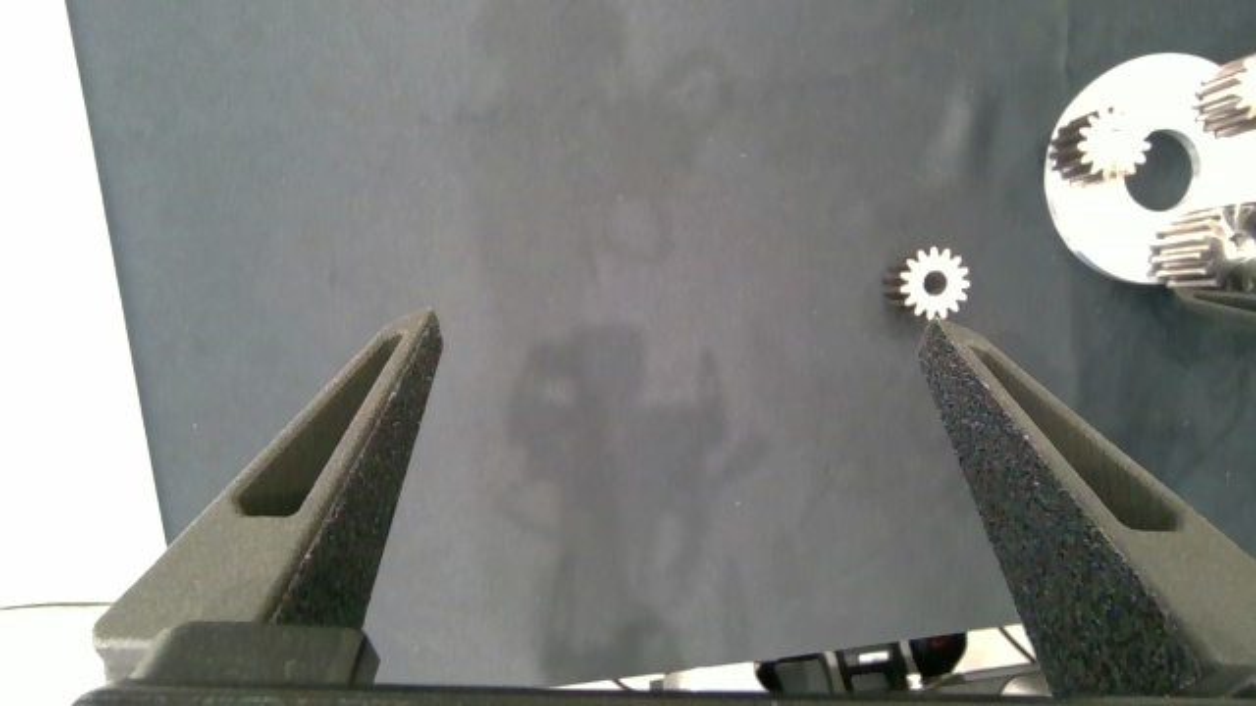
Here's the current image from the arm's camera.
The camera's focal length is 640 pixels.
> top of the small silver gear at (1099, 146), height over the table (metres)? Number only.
0.021
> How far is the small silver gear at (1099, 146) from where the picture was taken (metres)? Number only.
0.380
